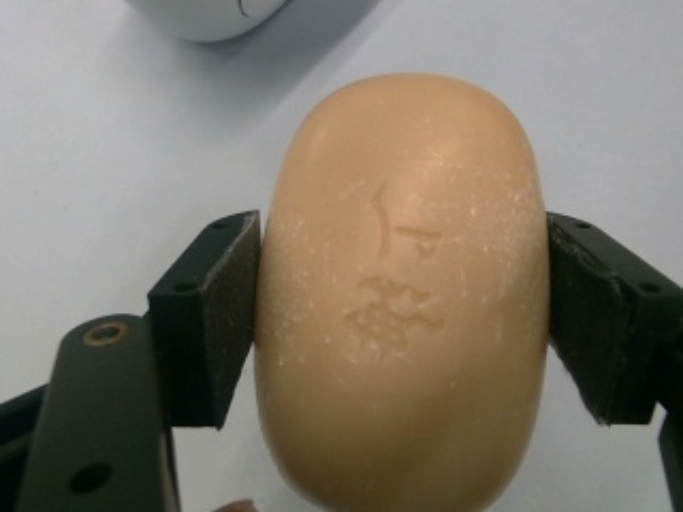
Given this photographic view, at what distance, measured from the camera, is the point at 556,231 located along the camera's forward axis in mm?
96

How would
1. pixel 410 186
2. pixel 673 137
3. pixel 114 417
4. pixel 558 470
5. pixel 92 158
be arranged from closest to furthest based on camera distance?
pixel 114 417
pixel 410 186
pixel 558 470
pixel 673 137
pixel 92 158

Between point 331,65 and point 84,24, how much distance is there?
0.122 metres

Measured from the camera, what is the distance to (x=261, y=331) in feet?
0.301

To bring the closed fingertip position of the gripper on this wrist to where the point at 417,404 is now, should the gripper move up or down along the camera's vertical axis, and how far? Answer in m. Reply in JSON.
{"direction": "down", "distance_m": 0.029}

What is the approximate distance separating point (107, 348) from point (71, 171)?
6.58 inches

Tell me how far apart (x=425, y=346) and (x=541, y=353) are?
2.7 cm

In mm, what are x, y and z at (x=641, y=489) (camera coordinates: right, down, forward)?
(104, 81, 153)

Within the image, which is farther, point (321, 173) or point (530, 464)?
point (530, 464)

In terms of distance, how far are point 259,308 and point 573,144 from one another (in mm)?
158

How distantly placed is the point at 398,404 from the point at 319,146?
5.2 centimetres

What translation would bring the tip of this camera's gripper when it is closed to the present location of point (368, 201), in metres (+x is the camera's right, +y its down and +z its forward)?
(-0.006, -0.005, -0.023)

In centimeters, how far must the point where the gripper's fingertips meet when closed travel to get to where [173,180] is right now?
12.8

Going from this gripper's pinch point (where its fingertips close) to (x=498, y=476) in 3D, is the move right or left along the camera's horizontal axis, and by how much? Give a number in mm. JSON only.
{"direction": "right", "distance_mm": 18}

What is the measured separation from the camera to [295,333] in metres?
0.084

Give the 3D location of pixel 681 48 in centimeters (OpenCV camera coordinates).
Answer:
(14.9, -9.1, 19.3)

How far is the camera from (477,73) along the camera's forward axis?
200mm

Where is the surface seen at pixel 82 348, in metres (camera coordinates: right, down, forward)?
(-0.038, 0.014, 0.071)

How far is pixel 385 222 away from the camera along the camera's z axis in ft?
0.269

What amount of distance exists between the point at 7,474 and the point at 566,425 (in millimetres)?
161

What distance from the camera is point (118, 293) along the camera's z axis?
0.191 meters

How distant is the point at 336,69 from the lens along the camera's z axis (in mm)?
208

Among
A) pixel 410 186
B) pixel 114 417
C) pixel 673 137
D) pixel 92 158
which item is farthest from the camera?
pixel 92 158

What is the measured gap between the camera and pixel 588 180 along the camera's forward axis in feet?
0.601

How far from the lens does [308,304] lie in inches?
3.31

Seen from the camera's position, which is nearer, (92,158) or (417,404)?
(417,404)

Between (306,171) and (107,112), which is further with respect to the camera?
(107,112)
